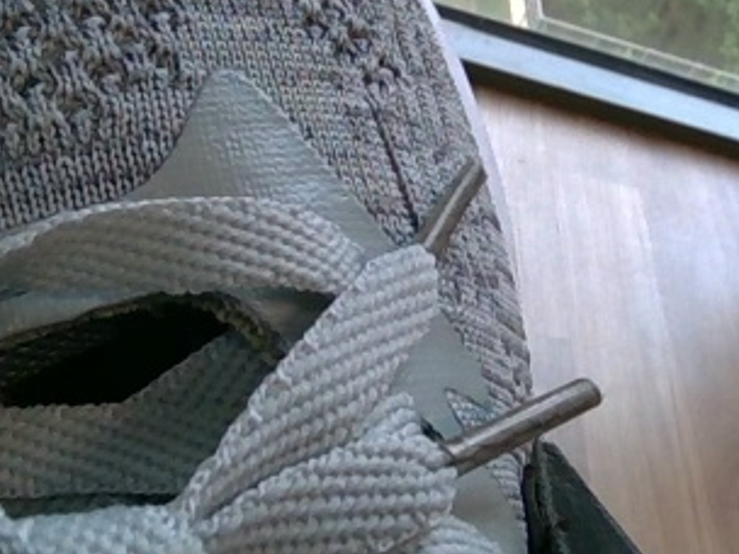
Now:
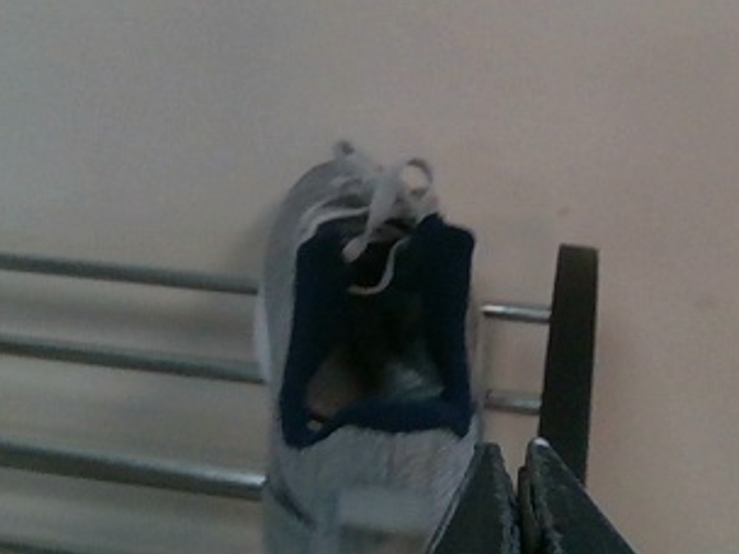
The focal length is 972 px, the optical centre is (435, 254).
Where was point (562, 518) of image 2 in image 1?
on the gripper
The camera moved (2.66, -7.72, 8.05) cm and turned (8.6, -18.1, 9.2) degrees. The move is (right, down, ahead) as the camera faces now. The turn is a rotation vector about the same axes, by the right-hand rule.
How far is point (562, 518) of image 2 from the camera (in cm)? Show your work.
Match in image 1: it moves with the camera, so can't triangulate
Estimated depth ~ 8.3 cm
